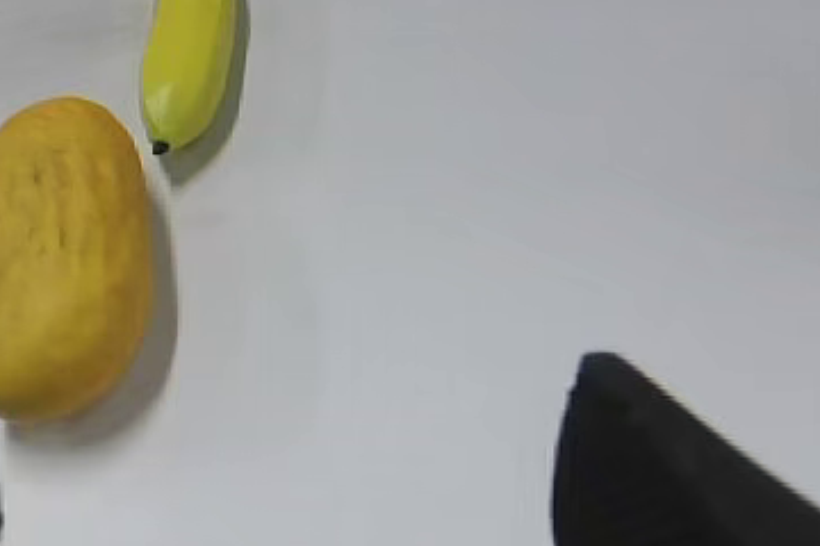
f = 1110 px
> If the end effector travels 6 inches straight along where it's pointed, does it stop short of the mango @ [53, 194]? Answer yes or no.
yes
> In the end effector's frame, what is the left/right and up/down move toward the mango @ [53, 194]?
To line the gripper up with the mango @ [53, 194] in its own frame, it should move 0.068 metres left and 0.063 metres down.
